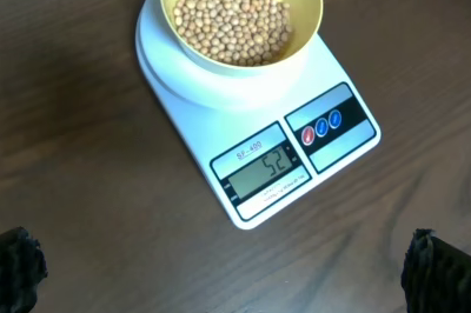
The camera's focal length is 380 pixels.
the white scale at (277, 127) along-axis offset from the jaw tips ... 209 mm.
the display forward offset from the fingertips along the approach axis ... 191 mm.
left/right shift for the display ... 37 mm right.
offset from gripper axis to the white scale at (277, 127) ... 41 mm right / 71 mm down.
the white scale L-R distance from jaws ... 41 mm right.
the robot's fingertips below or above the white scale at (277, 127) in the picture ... Below.
